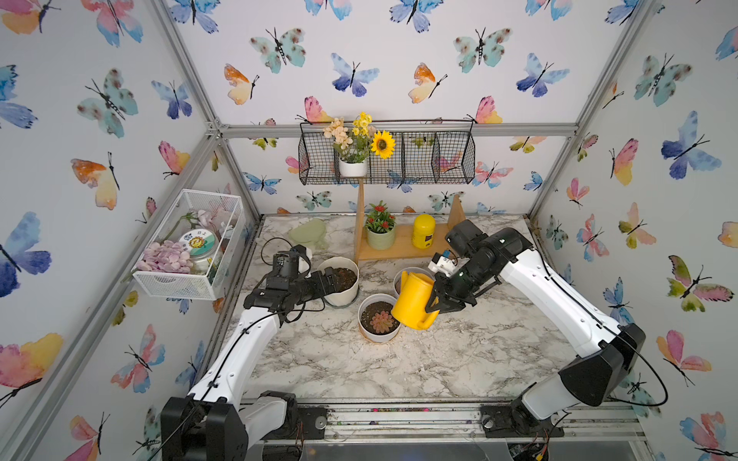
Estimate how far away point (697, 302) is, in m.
0.606
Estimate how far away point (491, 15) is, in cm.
74.0
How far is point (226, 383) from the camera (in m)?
0.426
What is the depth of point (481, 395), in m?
0.801
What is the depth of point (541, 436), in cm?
72.8
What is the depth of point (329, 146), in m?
0.880
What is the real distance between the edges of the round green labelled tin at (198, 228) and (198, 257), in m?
0.072
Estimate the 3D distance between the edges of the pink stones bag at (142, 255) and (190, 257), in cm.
8.8
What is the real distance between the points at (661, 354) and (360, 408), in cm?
74.9
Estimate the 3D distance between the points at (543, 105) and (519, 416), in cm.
88.3
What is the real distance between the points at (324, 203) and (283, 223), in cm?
18.9
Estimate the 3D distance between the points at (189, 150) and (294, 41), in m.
0.440
